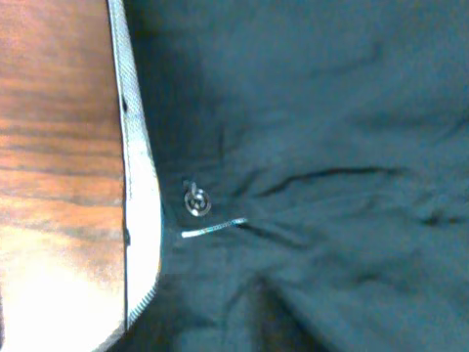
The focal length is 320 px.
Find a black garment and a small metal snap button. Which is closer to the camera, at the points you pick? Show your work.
Black garment: pixel (335, 108), depth ≈ 23.3 cm
Small metal snap button: pixel (196, 197), depth ≈ 19.4 cm
Depths: 19.4 < 23.3
Closer: small metal snap button
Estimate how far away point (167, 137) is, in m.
0.195
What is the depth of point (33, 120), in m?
0.172
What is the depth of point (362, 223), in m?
0.232
